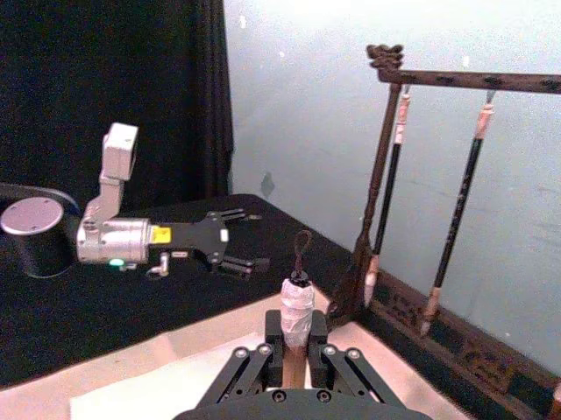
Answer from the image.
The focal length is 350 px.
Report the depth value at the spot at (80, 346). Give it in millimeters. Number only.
435
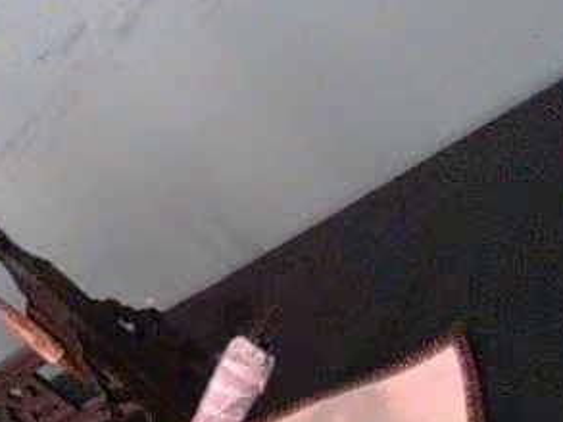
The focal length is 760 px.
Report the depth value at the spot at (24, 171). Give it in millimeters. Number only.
492
